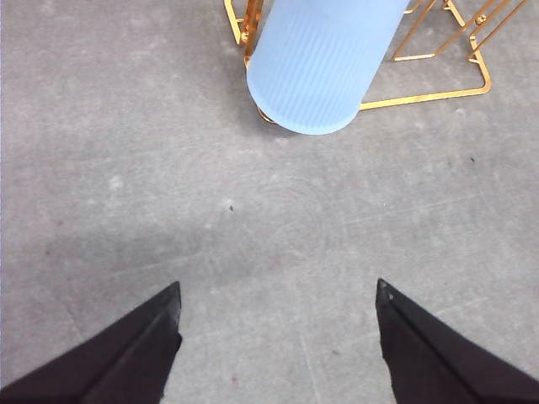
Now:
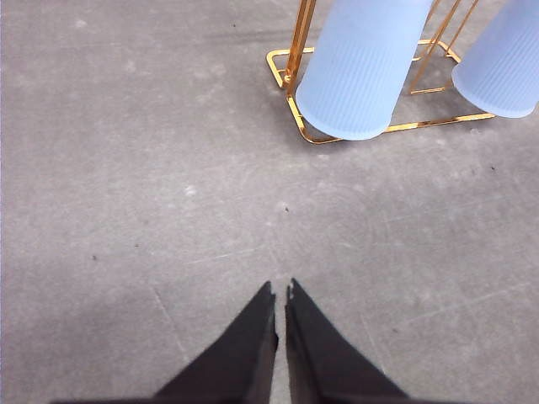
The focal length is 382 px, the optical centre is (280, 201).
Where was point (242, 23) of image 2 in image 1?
out of view
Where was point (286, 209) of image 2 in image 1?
[231, 207]
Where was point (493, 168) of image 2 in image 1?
[472, 160]
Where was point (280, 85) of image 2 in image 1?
[238, 41]
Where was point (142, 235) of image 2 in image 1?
[55, 239]
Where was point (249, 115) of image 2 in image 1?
[196, 82]
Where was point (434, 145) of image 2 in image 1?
[411, 128]
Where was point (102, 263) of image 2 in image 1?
[6, 275]
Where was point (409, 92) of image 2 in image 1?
[393, 57]
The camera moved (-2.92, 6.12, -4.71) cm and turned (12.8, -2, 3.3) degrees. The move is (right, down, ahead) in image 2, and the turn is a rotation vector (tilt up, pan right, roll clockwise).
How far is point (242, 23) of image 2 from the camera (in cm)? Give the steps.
Same point in image 1: out of view, so can't triangulate
Depth ≈ 44.2 cm
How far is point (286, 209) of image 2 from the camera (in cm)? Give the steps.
Same point in image 1: (231, 207)
Lens distortion: small
Corrected for the turn = (231, 207) rotated by (-12.8, 2, -3.3) degrees = (246, 296)
Disparity in y = 296 - 209 = 87 px
Pixels from centre = 296 - 201 = 95 px
Depth = (focal length · move down - pixels from centre · move ahead) / disparity = (382 · 6.12 - 95 · (-4.71)) / 87 = (2337.84 - (-447.45)) / 87 = 2785.29 / 87 = 32.0 cm
